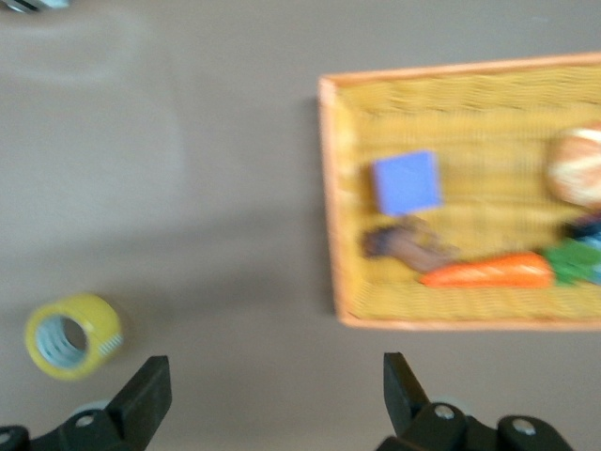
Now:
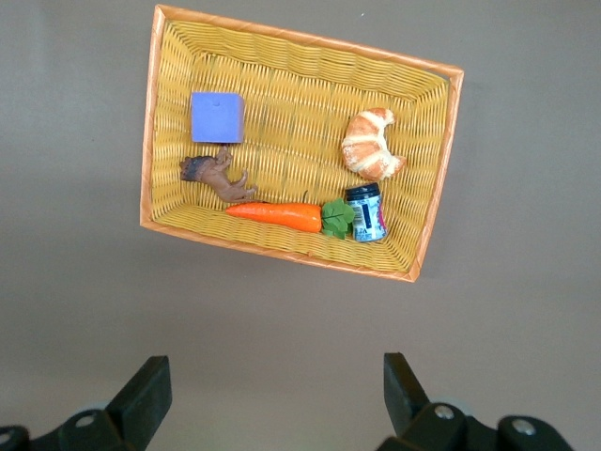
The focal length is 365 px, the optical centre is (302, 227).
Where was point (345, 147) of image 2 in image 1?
[560, 177]
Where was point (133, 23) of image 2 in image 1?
[278, 103]
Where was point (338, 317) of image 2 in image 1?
[584, 381]
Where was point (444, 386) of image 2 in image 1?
out of view
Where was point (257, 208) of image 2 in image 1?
[463, 272]
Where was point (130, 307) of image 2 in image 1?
[326, 412]
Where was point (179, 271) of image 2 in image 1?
[376, 361]
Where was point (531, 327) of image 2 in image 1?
out of view
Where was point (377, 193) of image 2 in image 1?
out of view
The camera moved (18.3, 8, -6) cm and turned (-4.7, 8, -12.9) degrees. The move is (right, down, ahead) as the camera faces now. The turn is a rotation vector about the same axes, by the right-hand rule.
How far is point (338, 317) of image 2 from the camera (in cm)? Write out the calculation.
Same point in image 1: (584, 381)
Lens distortion: small
Without the rotation = (584, 381) rotated by (4.7, -8, 12.9) degrees = (471, 382)
Disparity in x = 471 − 338 = 133 px
Pixels from centre = 471 − 302 = 169 px
Depth = (focal length × move right − pixels from centre × move ahead) ÷ disparity = (365 × 18.3 − 169 × (-6)) ÷ 133 = (6679.5 − (-1014)) ÷ 133 = 7693.5 ÷ 133 = 57.8 cm
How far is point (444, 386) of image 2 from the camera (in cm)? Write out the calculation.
Same point in image 1: out of view, so can't triangulate
Depth by eye ≈ 59.3 cm
